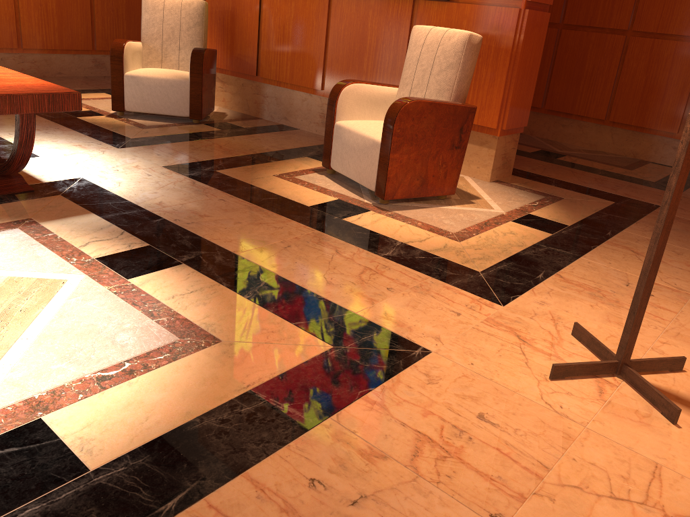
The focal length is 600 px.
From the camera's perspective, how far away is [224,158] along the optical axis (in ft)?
13.0

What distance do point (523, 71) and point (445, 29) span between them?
713 mm

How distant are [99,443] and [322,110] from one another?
3.90 m

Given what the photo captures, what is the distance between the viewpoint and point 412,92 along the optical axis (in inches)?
144

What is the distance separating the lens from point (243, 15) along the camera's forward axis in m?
5.30

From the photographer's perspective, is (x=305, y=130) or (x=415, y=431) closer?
(x=415, y=431)

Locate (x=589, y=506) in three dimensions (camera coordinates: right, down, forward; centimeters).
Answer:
(56, 62, 137)

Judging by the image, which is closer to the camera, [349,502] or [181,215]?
[349,502]

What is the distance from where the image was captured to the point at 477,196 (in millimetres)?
3724

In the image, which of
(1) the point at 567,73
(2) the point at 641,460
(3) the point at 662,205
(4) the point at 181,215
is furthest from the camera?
(1) the point at 567,73

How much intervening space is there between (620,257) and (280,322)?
1.85 metres

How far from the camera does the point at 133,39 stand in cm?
708

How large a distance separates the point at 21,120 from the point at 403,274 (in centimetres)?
184

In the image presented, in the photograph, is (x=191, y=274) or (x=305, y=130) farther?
(x=305, y=130)

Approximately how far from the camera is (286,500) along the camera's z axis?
1291mm

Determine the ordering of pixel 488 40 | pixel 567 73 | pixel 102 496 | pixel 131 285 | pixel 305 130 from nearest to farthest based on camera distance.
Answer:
pixel 102 496 → pixel 131 285 → pixel 488 40 → pixel 305 130 → pixel 567 73

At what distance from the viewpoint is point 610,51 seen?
5.41 m

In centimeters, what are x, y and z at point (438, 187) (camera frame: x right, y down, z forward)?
(55, -27, 348)

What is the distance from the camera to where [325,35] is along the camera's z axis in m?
4.74

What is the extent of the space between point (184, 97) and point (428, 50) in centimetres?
221

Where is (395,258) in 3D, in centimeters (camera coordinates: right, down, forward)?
(23, 10, 265)

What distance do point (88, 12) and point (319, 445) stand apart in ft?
21.5

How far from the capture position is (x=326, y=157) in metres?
3.82
